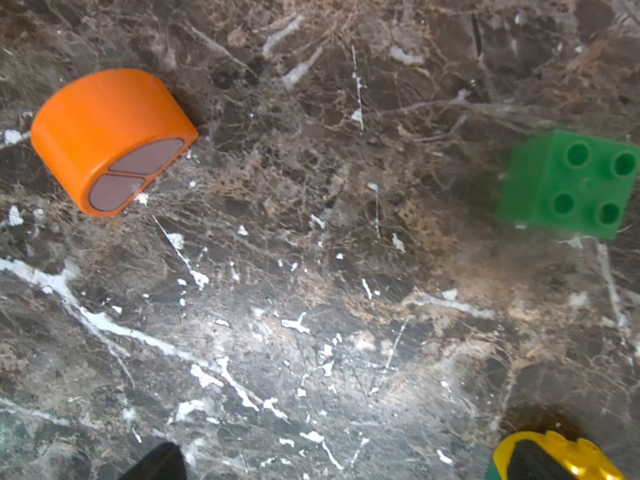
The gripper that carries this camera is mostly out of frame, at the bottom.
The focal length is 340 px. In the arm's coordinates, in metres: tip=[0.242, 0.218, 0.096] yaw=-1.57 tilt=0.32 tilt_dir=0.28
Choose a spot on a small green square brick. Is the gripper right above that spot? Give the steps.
Small green square brick: at (569, 180)
Going straight down, the gripper lands at: (363, 342)
Gap right in the picture ≈ 0.074 m
Gap up in the picture ≈ 0.075 m
Picture right, in the arm's axes = (cos(yaw), sin(yaw)) = (cos(-1.57), sin(-1.57)) = (0.001, -1.000)
Picture up, in the arm's axes = (-sin(yaw), cos(yaw)) = (1.000, 0.001)
Move = gap right × picture right + gap up × picture up = 0.074 × (0.001, -1.000) + 0.075 × (1.000, 0.001) = (0.075, -0.074) m
New position = tip + move = (0.242, 0.218) + (0.075, -0.074) = (0.317, 0.144) m
Length of the move = √(0.075² + (-0.074)²) = 0.105 m
Lined up (within 0.02 m)? 0.105 ≥ 0.02, so no
